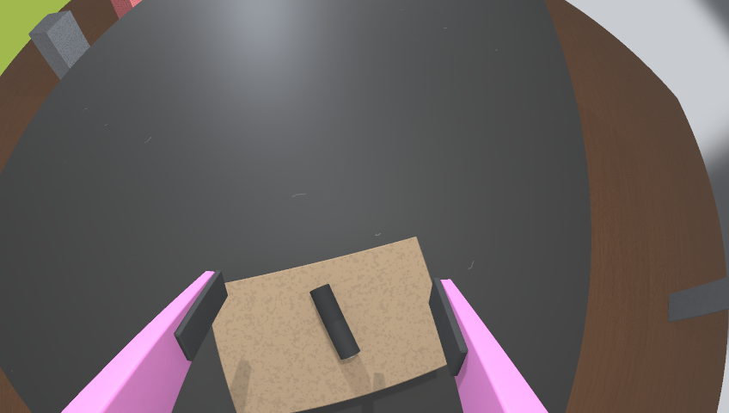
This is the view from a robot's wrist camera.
Relative to the camera, the box @ <297, 346> sits at a depth of 0.174 meters.
Between the battery @ <334, 322> and the surface at <294, 219>, the more distant from the lens is the surface at <294, 219>.
The z-distance from the camera to the surface at <324, 273> is 0.195 meters.
Measured from the camera, the surface at <168, 261> is 0.224 meters away.
From the lens, the surface at <230, 181> is about 0.262 meters away.
Going straight from the battery @ <334, 322> to the box @ <297, 346> covers 0.034 meters.
